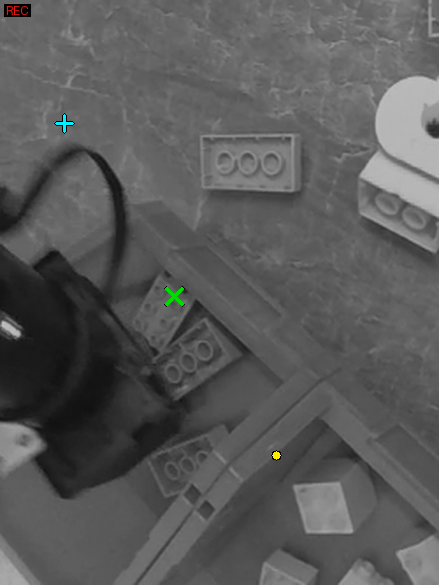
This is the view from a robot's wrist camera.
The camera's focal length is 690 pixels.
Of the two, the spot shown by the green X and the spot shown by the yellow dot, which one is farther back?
the spot shown by the green X
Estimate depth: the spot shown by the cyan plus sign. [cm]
50.2cm
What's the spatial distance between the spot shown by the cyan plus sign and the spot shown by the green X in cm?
15.3cm
